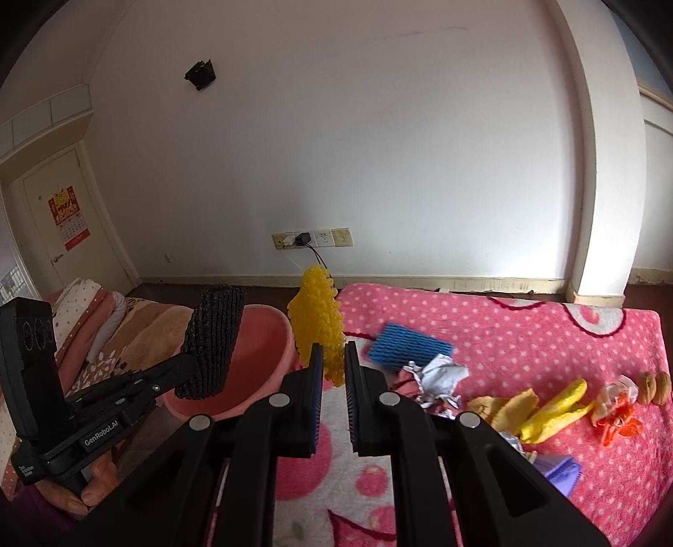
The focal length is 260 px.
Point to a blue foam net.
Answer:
(409, 347)

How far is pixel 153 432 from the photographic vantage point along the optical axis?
1.084 ft

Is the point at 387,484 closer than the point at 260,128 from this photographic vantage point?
Yes

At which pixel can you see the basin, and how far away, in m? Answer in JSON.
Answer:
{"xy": [261, 349], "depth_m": 0.438}

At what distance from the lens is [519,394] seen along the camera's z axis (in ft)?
0.582

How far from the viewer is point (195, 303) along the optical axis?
5.558ft

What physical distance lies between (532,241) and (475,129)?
47.2 cm

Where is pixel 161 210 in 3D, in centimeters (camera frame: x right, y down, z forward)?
(-128.7, -55.9, 156.2)

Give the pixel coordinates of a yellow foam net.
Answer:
(317,323)

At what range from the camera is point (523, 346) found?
23.6 cm

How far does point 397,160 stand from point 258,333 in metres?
0.757

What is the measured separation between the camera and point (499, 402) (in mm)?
192

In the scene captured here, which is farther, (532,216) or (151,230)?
(151,230)

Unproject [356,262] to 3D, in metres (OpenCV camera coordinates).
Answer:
(0.100, -0.107, 1.187)

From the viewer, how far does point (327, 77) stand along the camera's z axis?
0.717 m

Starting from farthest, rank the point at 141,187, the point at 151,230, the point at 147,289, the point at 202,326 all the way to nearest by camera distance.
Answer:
the point at 147,289, the point at 151,230, the point at 141,187, the point at 202,326

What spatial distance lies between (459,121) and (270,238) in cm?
103.9

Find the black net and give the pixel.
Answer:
(212,341)

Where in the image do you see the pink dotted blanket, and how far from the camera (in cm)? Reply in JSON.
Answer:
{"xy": [526, 336], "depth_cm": 24.2}

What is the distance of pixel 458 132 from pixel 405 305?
703 millimetres

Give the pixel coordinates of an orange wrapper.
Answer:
[618,425]

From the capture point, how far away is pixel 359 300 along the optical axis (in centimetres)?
37.4

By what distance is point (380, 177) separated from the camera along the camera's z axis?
89.9 cm
